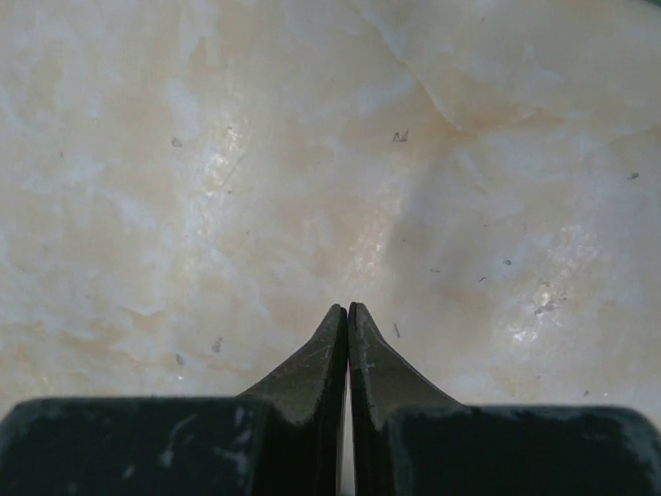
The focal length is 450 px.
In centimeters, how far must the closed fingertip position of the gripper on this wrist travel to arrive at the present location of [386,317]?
5.3

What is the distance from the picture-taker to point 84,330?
0.25 m

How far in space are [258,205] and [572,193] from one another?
0.13 meters

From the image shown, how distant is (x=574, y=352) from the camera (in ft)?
0.58

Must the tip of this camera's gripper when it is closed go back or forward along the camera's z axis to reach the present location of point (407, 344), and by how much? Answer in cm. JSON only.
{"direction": "forward", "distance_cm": 4.9}

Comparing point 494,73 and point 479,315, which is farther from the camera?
point 479,315

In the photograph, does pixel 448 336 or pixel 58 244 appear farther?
pixel 58 244

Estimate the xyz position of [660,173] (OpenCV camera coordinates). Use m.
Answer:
(0.119, -0.027, 0.152)

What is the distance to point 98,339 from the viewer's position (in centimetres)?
24.8

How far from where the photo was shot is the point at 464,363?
0.630 ft

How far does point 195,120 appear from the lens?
199mm

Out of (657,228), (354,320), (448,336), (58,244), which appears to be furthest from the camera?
(58,244)

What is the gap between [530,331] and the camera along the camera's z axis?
0.18 m

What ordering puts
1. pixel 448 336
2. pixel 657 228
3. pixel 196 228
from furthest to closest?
pixel 196 228 > pixel 448 336 > pixel 657 228

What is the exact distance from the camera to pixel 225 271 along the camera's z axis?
21.4 centimetres

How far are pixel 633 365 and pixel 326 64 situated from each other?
0.567 ft

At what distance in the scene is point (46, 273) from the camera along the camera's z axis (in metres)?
0.25

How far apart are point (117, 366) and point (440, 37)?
22.8 centimetres

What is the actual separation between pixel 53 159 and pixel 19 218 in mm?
42

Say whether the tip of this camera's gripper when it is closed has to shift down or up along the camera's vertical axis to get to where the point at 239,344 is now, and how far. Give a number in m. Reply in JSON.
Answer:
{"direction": "down", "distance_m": 0.026}

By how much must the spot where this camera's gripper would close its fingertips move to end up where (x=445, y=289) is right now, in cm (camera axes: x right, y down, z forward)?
(4.3, -0.4, 3.7)

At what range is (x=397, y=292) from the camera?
7.59 inches

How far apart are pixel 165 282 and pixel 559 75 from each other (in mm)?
195

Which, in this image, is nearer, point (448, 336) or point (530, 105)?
point (530, 105)

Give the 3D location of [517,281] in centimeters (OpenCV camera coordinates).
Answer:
(7.6, 1.4, 17.7)

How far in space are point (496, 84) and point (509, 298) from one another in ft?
0.28

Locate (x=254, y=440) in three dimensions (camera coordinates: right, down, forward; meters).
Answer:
(-0.005, 0.014, 0.032)
